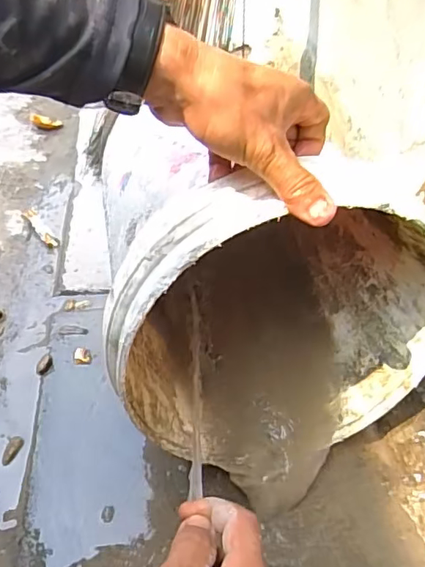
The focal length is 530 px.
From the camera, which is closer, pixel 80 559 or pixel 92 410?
pixel 80 559

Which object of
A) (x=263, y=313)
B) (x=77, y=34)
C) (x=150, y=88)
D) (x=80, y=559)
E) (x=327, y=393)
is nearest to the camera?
(x=77, y=34)

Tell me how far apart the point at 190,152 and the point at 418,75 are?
296 mm

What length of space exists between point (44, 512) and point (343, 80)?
0.74m

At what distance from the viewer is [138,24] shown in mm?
296

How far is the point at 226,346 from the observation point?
621 millimetres

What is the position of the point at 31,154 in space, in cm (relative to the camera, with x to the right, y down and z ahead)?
(-34.5, -24.4, 103.3)

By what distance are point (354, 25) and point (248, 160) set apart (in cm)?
57.7

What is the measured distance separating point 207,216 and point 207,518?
20.2 cm

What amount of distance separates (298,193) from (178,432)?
0.933 feet

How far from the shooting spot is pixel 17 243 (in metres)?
0.84

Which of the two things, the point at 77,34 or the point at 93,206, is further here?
the point at 93,206

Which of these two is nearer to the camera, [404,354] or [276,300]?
[404,354]

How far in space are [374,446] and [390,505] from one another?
66mm

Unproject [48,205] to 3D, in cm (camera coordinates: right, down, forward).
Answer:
(-27.6, -13.1, 90.9)

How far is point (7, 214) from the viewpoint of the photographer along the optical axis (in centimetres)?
89.6

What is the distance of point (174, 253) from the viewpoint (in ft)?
1.25

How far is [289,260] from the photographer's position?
699 mm

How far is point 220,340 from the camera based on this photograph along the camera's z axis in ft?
2.06

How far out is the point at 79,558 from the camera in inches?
19.74

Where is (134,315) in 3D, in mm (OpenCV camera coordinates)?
(-57, 23, 387)

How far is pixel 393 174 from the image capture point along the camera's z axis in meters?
0.68

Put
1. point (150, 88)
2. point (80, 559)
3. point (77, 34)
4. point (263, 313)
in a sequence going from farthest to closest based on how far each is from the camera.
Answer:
point (263, 313) → point (80, 559) → point (150, 88) → point (77, 34)
